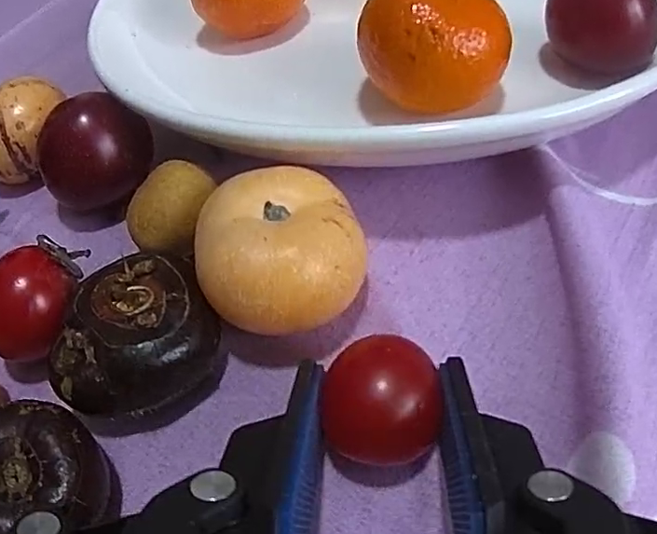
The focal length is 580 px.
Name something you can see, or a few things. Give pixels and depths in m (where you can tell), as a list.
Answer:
- dark plum (603, 17): 0.153 m
- pale round fruit (280, 249): 0.128 m
- small red tomato (381, 400): 0.108 m
- white oval plate (164, 82)

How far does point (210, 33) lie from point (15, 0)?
25.0 centimetres

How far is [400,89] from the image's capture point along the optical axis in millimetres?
160

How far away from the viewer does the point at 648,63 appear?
16.1cm

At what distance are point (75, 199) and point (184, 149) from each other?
4.3 centimetres

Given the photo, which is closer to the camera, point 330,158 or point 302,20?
point 330,158

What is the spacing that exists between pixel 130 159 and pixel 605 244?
14.5cm

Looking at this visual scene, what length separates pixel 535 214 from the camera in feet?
0.515

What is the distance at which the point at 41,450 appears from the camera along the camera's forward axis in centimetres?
11.5

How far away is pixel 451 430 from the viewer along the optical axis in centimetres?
9.9

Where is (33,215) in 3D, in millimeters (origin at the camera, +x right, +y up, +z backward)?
(-113, 18, -197)

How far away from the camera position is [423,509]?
11.6 cm

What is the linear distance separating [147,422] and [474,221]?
10.6cm

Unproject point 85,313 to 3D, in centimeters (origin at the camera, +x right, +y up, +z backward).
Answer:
(-6.1, -1.2, -13.3)

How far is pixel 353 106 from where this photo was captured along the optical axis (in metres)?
0.186

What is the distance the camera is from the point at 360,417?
0.109 metres

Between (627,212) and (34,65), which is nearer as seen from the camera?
(627,212)

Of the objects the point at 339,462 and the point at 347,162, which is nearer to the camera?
the point at 339,462
